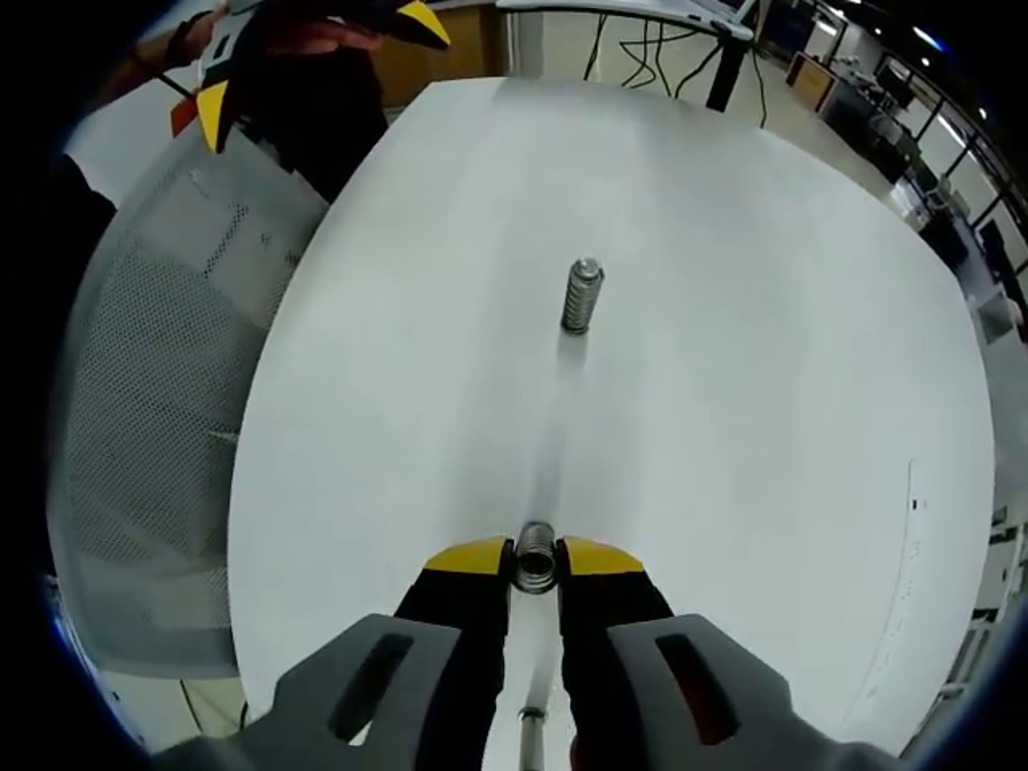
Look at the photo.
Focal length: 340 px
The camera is 174 mm above the table.
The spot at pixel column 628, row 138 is 0 mm above the table.
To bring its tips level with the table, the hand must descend 37 mm.
